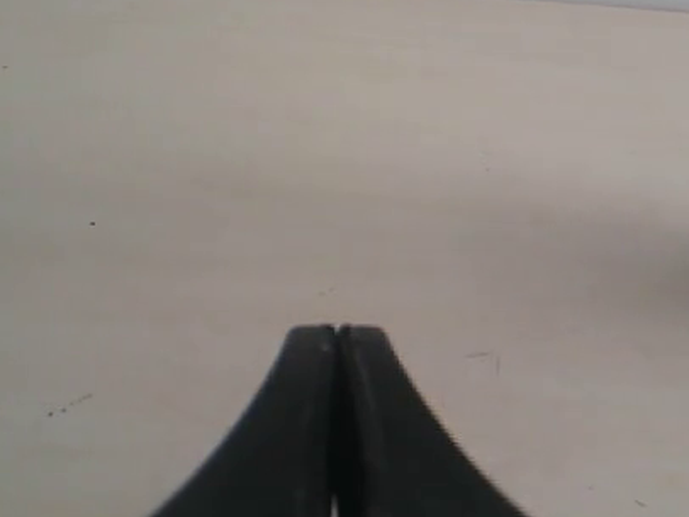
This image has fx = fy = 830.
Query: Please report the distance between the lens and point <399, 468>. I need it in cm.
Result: 8.3 centimeters.
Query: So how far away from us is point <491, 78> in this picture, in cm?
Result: 56.4 centimeters.
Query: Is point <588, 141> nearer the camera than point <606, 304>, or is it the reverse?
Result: Point <606, 304>.
